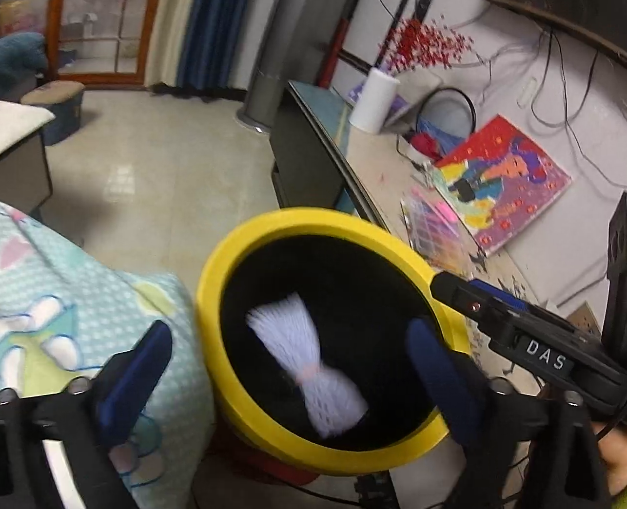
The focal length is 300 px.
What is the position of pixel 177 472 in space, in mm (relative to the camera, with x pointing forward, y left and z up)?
(98, 58, -99)

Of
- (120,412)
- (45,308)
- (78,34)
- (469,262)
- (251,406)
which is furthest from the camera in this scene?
(78,34)

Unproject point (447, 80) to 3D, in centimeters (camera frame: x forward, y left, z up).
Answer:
(79.1, -45.3, 55.8)

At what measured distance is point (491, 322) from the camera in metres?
0.136

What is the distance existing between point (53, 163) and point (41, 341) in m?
1.292

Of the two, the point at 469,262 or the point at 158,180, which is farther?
the point at 158,180

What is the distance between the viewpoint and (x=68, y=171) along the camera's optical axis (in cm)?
86.9

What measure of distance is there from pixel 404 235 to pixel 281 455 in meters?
0.439

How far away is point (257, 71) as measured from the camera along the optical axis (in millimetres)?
1404

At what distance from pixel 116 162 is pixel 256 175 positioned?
0.621 metres

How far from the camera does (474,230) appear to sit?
0.628 m

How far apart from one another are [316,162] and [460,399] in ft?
2.481

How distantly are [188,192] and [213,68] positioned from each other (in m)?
1.003

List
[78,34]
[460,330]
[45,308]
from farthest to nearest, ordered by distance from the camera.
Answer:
[78,34]
[460,330]
[45,308]

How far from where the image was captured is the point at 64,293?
11.9 centimetres

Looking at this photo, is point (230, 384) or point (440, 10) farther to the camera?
point (440, 10)

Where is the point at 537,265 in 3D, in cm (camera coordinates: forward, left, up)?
(59.0, -55.4, -3.2)

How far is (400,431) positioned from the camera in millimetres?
221

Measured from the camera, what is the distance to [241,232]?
27.3 centimetres

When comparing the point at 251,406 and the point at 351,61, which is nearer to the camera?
the point at 251,406

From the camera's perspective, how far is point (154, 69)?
1380mm

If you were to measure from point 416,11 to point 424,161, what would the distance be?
0.742 meters

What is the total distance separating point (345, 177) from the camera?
25.14 inches
